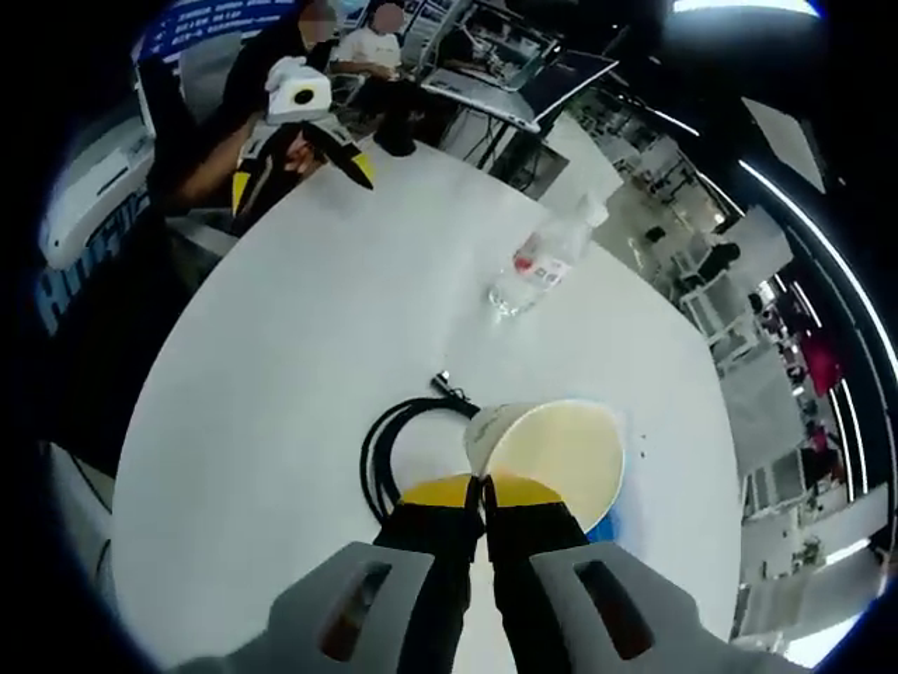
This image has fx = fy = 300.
Query: vertically in the picture, does the bottle at [553, 249] go down or up to reach the paper cup at [559, 443]?
Result: down
Query: Is a gripper opening of 4 in wide enough to fit around the bottle at [553, 249]?
Result: Yes.
Query: Would a robot that picked up the bottle at [553, 249] and carried it to the paper cup at [559, 443] need to move it farther from the camera or closer to the camera?
Result: closer
